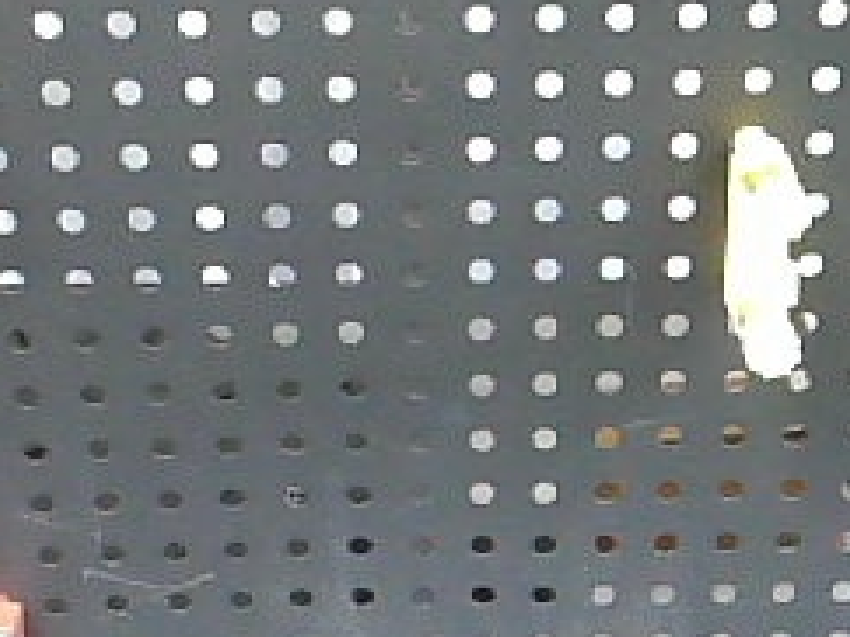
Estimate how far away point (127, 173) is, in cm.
39.4
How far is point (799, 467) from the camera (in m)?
0.43
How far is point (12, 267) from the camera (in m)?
0.41
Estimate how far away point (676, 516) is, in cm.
44.1
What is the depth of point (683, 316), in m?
0.42
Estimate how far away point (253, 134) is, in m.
0.39
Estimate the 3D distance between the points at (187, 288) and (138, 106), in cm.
4.7
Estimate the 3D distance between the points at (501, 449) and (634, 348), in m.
0.04
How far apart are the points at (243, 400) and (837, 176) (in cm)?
15.4
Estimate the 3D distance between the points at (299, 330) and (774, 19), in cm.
13.4
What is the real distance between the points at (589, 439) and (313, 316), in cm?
7.6
